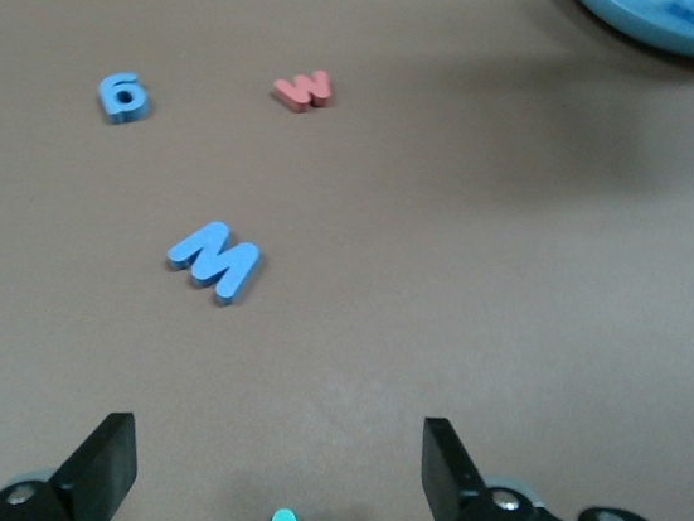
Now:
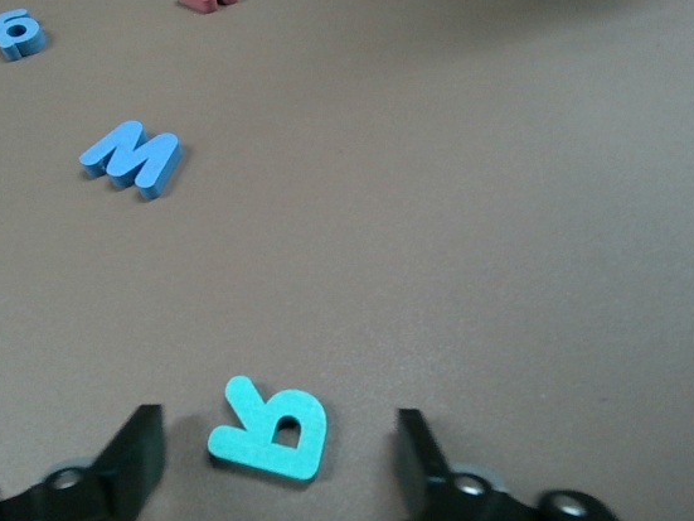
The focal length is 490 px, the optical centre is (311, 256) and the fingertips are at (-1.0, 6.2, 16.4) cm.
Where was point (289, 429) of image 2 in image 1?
out of view
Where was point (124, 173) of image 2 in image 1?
[206, 277]
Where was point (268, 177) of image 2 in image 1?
[333, 303]
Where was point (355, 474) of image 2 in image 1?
out of view
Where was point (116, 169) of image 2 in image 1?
[200, 272]
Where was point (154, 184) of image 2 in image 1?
[232, 295]
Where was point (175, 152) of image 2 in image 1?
[255, 264]
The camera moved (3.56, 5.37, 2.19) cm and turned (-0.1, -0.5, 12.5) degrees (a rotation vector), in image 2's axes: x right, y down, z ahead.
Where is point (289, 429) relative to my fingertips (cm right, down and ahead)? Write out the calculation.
In image 1: out of view, so can't triangulate
Depth: about 15.4 cm
Right of the camera = (x - centre x) * depth / focal length = (289 - 311) * 15.4 / 490 = -0.7 cm
Down from the camera = (y - centre y) * depth / focal length = (429 - 256) * 15.4 / 490 = 5.4 cm
From the fingertips = (right, down, depth) - fingertips = (-0.7, 5.4, 15.4) - (-1.0, 6.2, 16.4) = (0.3, -0.8, -1.0) cm
Between the fingers? yes
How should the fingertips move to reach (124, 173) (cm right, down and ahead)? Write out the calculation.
In image 1: (206, 277)
Lens distortion: small
With the camera's turn undone = (206, 277) rotated by (0.1, 0.5, -12.5) degrees = (217, 298)
Shift in y = 298 - 173 = 125 px
Pixels from centre = 298 - 256 = 42 px
Depth = (focal length * move down - pixels from centre * move ahead) / shift = (490 * 5.37 - 42 * 2.19) / 125 = (2631.3 - 91.98) / 125 = 2539.32 / 125 = 20.3 cm
Right of the camera = (x - centre x) * depth / focal length = (124 - 311) * 20.3 / 490 = -7.7 cm
Down from the camera = (y - centre y) * depth / focal length = (173 - 256) * 20.3 / 490 = -3.4 cm
From the fingertips = (right, down, depth) - fingertips = (-7.7, -3.4, 20.3) - (-1.0, 6.2, 16.4) = (-6.7, -9.6, 3.9) cm
Between the fingers? no
